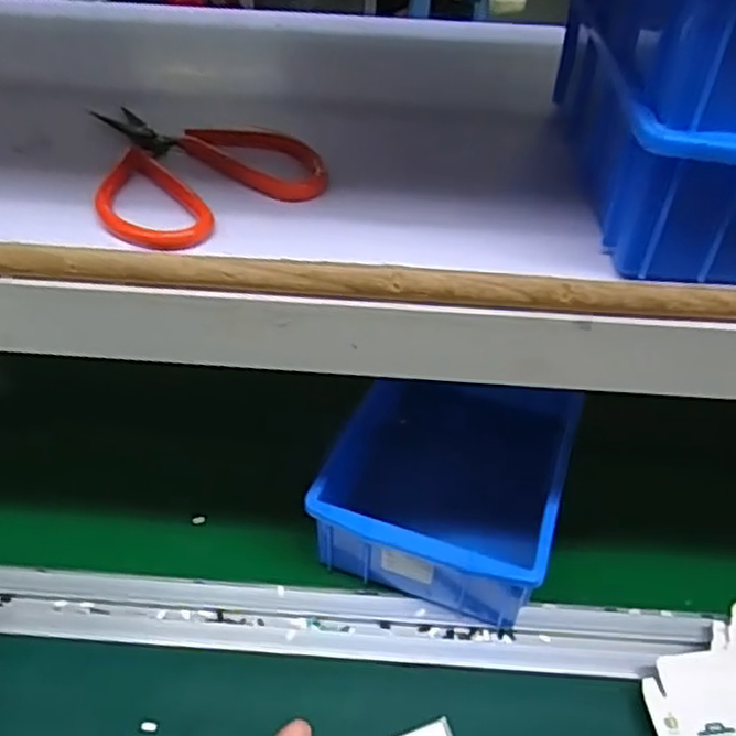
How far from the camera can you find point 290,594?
444 millimetres

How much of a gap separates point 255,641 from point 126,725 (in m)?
0.07

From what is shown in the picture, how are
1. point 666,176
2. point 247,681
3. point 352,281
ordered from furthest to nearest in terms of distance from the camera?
point 247,681
point 352,281
point 666,176

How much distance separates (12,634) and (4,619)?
0.080 feet

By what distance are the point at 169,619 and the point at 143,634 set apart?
0.03 meters

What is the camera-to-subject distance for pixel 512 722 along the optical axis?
391 millimetres

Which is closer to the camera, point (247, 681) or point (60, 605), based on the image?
point (247, 681)

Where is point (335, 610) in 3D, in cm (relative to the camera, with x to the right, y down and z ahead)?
(-1.9, 14.1, 44.1)

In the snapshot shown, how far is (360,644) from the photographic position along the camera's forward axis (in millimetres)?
421

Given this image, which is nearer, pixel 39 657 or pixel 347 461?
pixel 39 657

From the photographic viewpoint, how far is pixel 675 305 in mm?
299

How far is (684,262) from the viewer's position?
28.9 centimetres

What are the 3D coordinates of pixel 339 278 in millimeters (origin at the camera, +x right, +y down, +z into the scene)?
(-11, -35, 298)

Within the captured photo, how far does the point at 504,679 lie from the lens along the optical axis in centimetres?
40.2

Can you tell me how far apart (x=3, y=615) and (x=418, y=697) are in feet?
0.77

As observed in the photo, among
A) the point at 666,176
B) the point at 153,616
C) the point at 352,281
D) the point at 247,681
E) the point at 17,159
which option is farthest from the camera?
the point at 17,159

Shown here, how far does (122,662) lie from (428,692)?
0.16 metres

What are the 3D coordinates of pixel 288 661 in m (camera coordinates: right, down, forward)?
(-0.042, 0.153, 0.397)

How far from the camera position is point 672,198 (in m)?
0.27

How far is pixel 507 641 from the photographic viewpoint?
1.427 feet

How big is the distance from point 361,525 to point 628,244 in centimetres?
20.1

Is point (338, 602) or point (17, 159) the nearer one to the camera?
point (338, 602)

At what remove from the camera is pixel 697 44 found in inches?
9.37
